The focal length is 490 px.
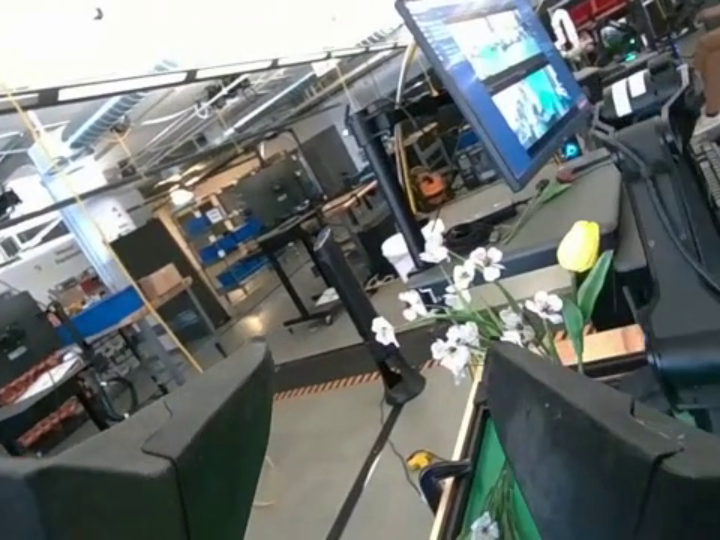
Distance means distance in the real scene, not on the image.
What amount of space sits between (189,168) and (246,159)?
0.618 meters

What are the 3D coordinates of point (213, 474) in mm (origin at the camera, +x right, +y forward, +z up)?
(-21, 68, -29)

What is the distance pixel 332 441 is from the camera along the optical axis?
2.566m

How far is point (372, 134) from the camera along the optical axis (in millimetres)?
1093

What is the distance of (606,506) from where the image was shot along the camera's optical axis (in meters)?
0.067

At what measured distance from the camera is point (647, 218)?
431 millimetres

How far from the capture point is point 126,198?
4918 mm

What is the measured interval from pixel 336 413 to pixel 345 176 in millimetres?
2902

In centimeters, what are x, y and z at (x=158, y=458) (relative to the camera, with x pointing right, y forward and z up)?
(-2.4, 5.6, -2.2)

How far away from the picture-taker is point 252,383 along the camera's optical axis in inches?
3.33

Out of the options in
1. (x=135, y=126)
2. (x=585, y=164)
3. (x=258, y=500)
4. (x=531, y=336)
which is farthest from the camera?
(x=135, y=126)

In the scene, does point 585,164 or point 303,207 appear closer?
point 585,164

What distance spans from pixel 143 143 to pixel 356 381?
12.038 feet

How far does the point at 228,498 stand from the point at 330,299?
4.514 metres

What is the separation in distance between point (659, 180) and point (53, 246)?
5371 mm

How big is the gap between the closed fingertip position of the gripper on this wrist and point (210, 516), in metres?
0.052

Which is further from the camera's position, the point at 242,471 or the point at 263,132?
the point at 263,132

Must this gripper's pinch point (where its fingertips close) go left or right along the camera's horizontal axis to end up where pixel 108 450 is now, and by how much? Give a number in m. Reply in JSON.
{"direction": "left", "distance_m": 0.036}

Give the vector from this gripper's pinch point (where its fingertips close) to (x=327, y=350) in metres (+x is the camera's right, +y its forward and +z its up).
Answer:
(-0.261, 3.643, -0.600)

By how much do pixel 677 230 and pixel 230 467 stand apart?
44.8 cm

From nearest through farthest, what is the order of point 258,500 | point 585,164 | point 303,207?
1. point 585,164
2. point 258,500
3. point 303,207

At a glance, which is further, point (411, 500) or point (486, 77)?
point (411, 500)

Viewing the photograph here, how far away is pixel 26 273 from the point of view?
4.546 m

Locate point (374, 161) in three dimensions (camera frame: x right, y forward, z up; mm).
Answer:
(30, 1106, 246)

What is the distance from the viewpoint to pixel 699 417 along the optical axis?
0.431 meters

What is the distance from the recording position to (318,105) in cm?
539.9

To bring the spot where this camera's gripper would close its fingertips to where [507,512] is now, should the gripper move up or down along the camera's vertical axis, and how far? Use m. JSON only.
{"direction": "down", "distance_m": 0.271}
